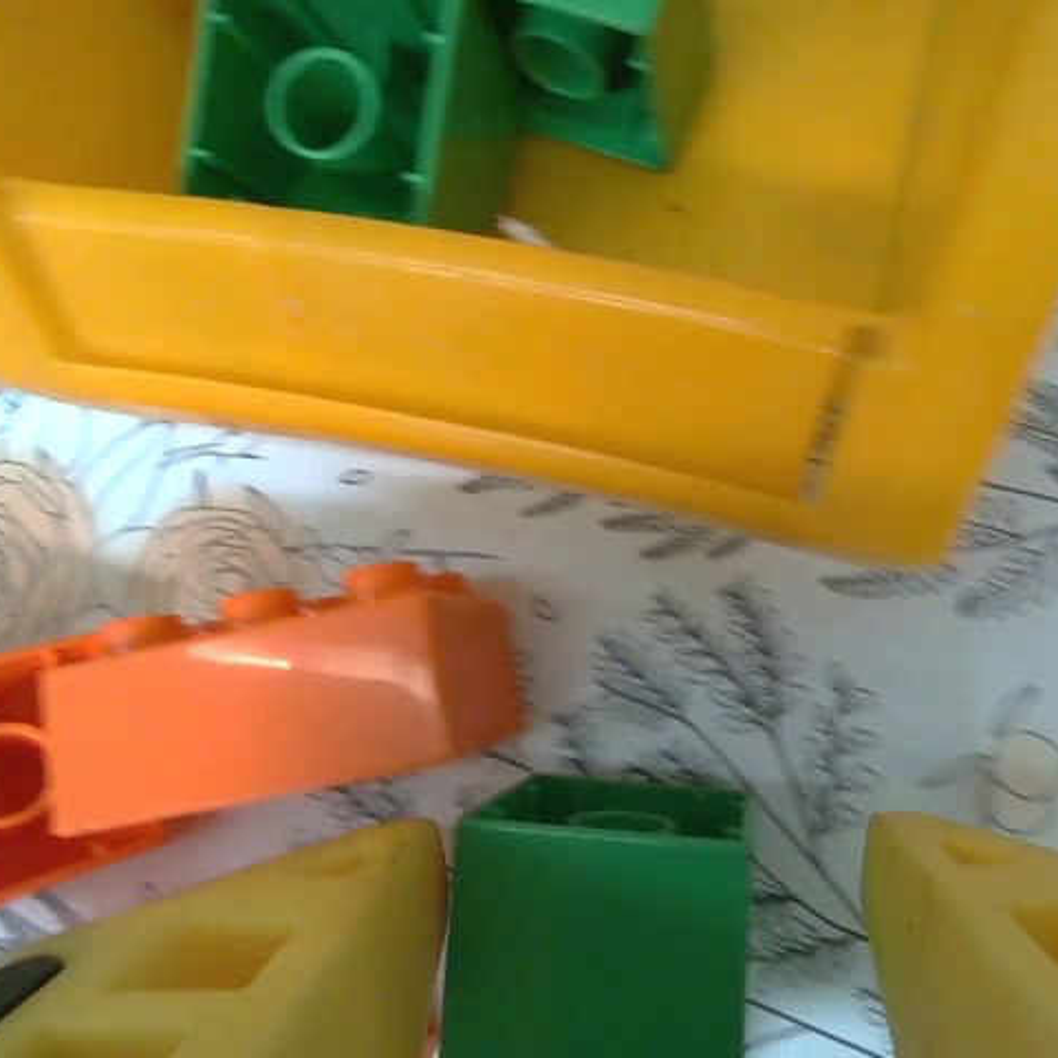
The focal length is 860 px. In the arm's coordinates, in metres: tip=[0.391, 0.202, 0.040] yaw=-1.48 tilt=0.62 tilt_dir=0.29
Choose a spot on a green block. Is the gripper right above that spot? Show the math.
Green block: at (598, 926)
Spot straight below the gripper: (656, 856)
Error right in the image ≈ -0.006 m
Error up in the image ≈ -0.006 m
Image right, in the arm's axes = (cos(yaw), sin(yaw)) = (cos(-1.48), sin(-1.48)) = (0.091, -0.996)
Image up, in the arm's axes = (-sin(yaw), cos(yaw)) = (0.996, 0.091)
Move = error right × image right + error up × image up = -0.006 × (0.091, -0.996) + (-0.006) × (0.996, 0.091) = (-0.007, 0.005) m
Target = tip + move = (0.391, 0.202) + (-0.007, 0.005) = (0.384, 0.207) m
Length of the move = √((-0.007)² + 0.005²) = 0.009 m
Lined up (within 0.02 m)? 0.009 < 0.02, so yes
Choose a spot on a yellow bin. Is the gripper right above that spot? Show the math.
Yellow bin: at (774, 340)
Spot straight below the gripper: (656, 856)
Error right in the image ≈ 0.015 m
Error up in the image ≈ 0.050 m
Image right, in the arm's axes = (cos(yaw), sin(yaw)) = (cos(-1.48), sin(-1.48)) = (0.091, -0.996)
Image up, in the arm's axes = (-sin(yaw), cos(yaw)) = (0.996, 0.091)
Move = error right × image right + error up × image up = 0.015 × (0.091, -0.996) + 0.050 × (0.996, 0.091) = (0.051, -0.010) m
Target = tip + move = (0.391, 0.202) + (0.051, -0.010) = (0.442, 0.192) m
Length of the move = √(0.051² + (-0.010)²) = 0.052 m
Lined up (within 0.02 m)? 0.052 ≥ 0.02, so no
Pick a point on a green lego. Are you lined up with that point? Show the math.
Green lego: at (618, 71)
Spot straight below the gripper: (656, 856)
Error right in the image ≈ -0.003 m
Error up in the image ≈ 0.098 m
Image right, in the arm's axes = (cos(yaw), sin(yaw)) = (cos(-1.48), sin(-1.48)) = (0.091, -0.996)
Image up, in the arm's axes = (-sin(yaw), cos(yaw)) = (0.996, 0.091)
Move = error right × image right + error up × image up = -0.003 × (0.091, -0.996) + 0.098 × (0.996, 0.091) = (0.097, 0.012) m
Target = tip + move = (0.391, 0.202) + (0.097, 0.012) = (0.488, 0.214) m
Length of the move = √(0.097² + 0.012²) = 0.098 m
Lined up (within 0.02 m)? 0.098 ≥ 0.02, so no
